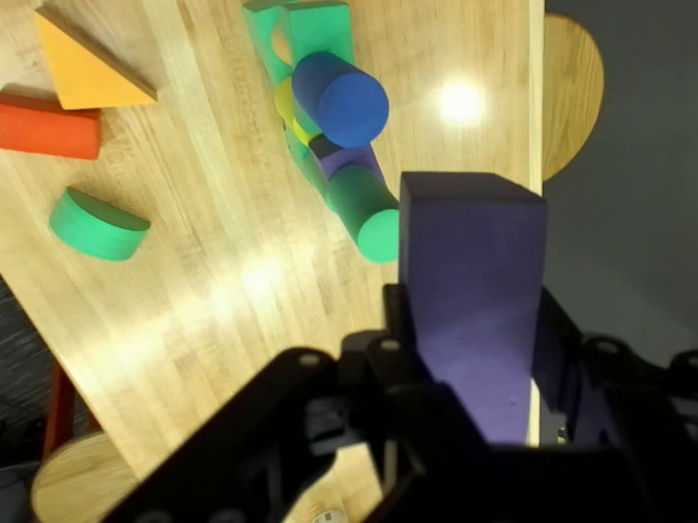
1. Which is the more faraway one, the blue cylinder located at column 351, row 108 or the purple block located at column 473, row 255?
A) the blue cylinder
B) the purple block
A)
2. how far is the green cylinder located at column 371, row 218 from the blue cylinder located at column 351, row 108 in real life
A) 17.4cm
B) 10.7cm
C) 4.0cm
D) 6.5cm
D)
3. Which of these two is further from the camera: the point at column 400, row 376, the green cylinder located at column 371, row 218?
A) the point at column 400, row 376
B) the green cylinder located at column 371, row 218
B)
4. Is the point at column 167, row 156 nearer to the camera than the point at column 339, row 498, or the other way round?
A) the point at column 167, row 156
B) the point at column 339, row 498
A)
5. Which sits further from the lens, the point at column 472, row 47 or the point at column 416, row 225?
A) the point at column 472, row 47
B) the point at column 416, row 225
A)
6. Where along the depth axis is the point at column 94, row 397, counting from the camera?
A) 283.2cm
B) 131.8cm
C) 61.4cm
C)
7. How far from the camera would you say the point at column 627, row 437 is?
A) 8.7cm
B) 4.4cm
A)
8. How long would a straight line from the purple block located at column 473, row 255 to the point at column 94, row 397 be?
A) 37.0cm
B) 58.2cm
B)
